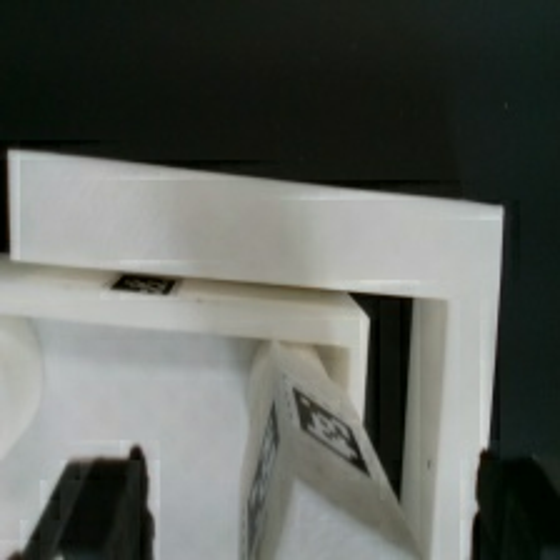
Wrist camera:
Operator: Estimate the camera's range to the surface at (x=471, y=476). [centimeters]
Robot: Roughly 15.1 centimeters.
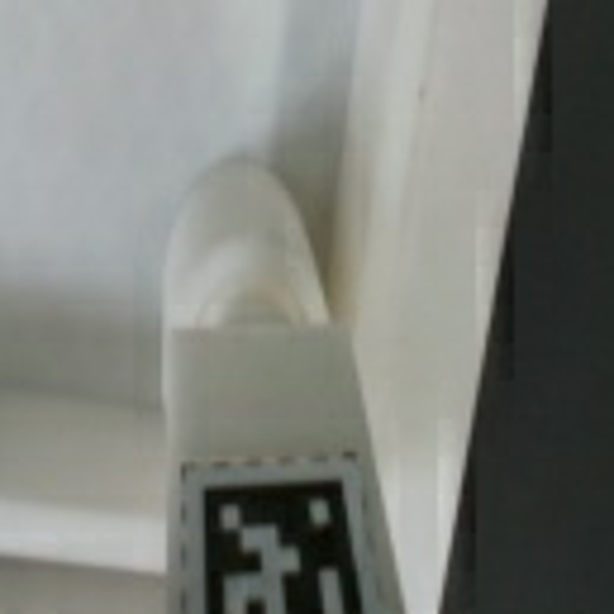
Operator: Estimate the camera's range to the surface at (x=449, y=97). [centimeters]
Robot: Roughly 13.7 centimeters.
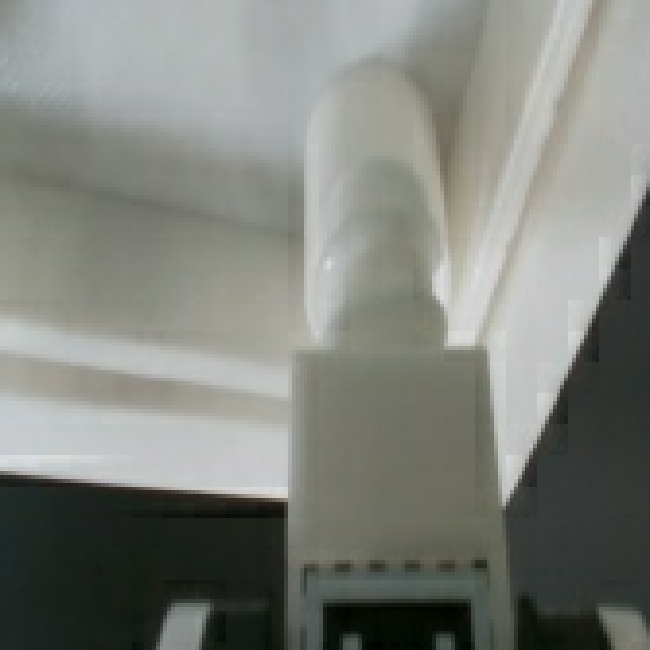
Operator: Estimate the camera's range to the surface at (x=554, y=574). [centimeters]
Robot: Roughly 25.9 centimeters.
